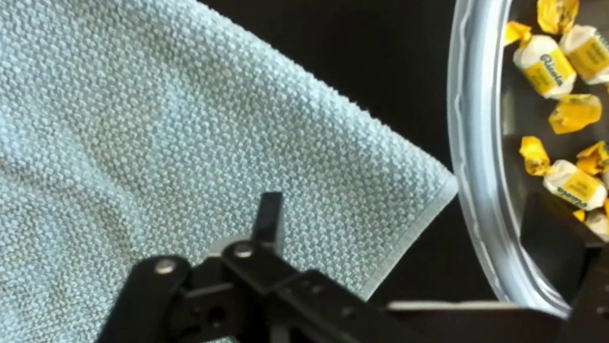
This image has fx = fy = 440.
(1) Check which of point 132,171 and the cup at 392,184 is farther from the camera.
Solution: can't see any cup
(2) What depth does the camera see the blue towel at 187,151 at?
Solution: approximately 0.218m
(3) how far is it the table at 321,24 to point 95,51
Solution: approximately 0.106m
